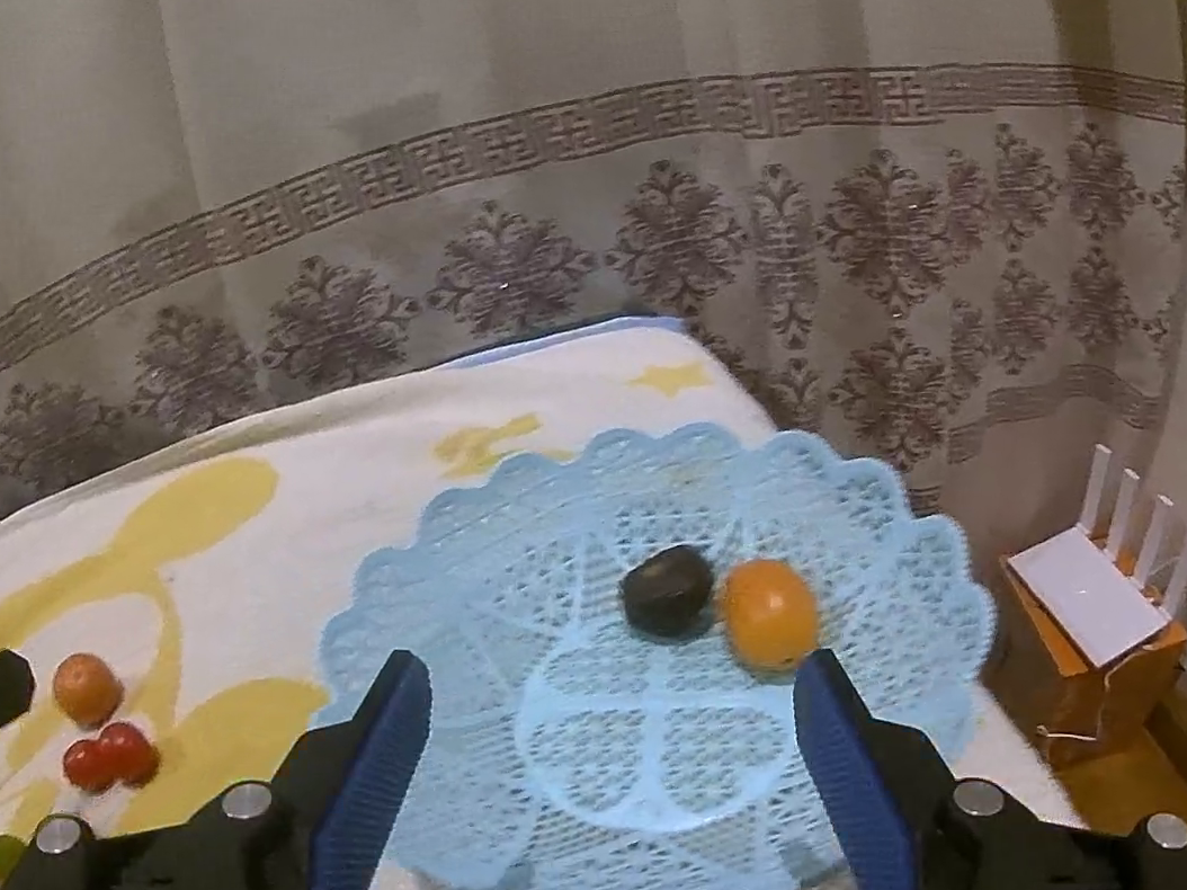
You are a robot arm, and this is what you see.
Is the white router near column 1105, row 606 or the orange fruit near column 767, row 606 the nearer one?
A. the orange fruit B. the white router
Answer: A. the orange fruit
How far away from the viewer does the light blue lattice basket near column 604, row 780 sit?
A. 427 mm B. 114 mm C. 824 mm D. 221 mm
Answer: D. 221 mm
How wide must the gripper open to fit around the orange fruit near column 767, row 606?
A. 58 mm B. 19 mm C. 33 mm D. 11 mm
Answer: C. 33 mm
I'm curious how wide the dark brown round fruit near column 667, row 596 is.
A. 25 mm B. 38 mm C. 59 mm
Answer: B. 38 mm
So how far away from us is the dark brown round fruit near column 667, row 596 in this picture?
A. 261 mm B. 121 mm
Answer: A. 261 mm
